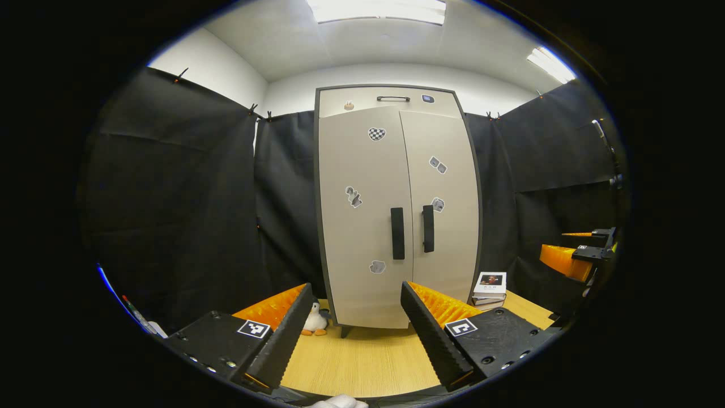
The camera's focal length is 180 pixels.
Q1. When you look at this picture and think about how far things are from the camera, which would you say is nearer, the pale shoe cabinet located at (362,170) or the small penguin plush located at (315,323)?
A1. the pale shoe cabinet

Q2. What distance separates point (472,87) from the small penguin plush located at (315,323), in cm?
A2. 281.0cm

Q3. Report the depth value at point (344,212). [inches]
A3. 19.5in

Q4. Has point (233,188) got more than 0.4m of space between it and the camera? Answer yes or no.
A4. yes

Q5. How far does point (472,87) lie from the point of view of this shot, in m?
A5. 1.418m

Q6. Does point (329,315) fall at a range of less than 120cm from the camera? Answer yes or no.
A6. yes

